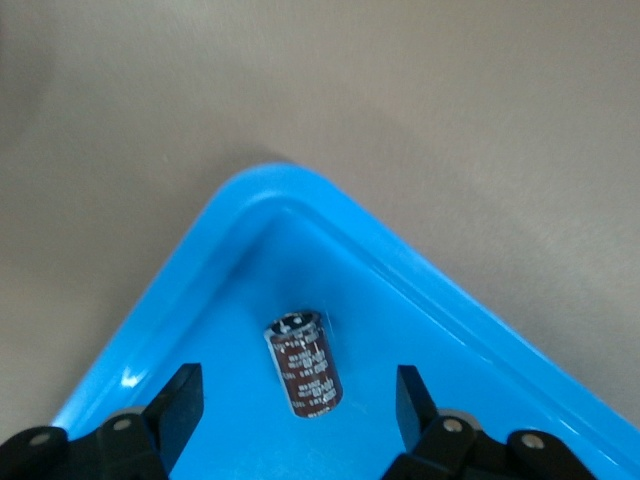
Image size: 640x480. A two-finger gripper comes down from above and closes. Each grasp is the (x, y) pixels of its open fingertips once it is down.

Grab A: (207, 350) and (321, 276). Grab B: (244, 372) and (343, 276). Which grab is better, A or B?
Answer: B

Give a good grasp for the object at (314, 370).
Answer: [[265, 365], [352, 340]]

